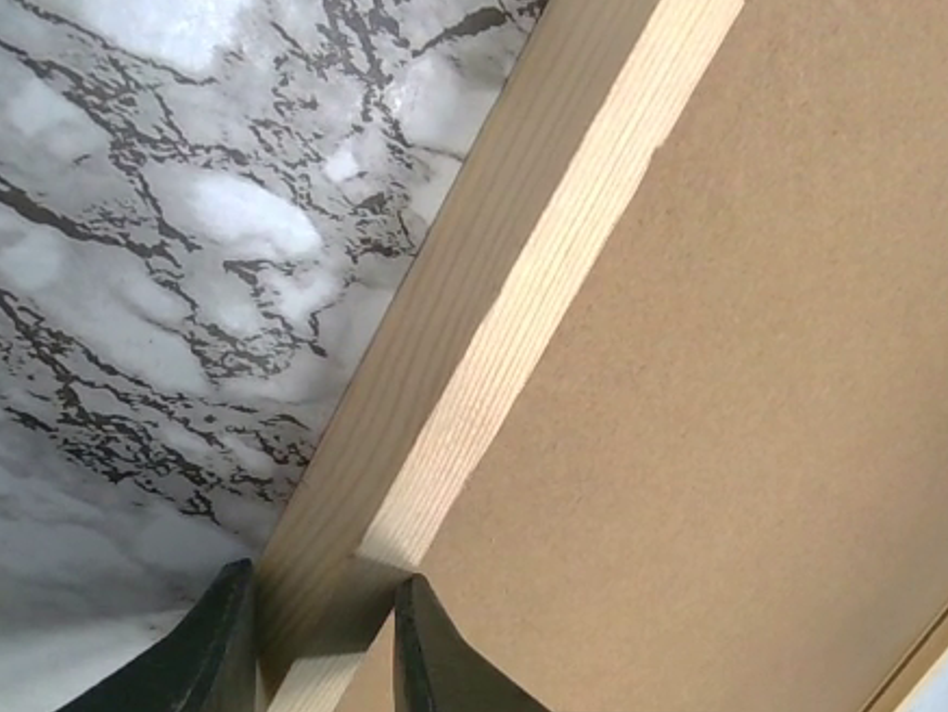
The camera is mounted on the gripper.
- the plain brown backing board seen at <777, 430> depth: 20.9 centimeters
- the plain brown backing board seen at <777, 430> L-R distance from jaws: 10.8 centimeters to the right
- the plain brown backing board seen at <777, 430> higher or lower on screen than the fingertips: higher
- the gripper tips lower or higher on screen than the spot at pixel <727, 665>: higher
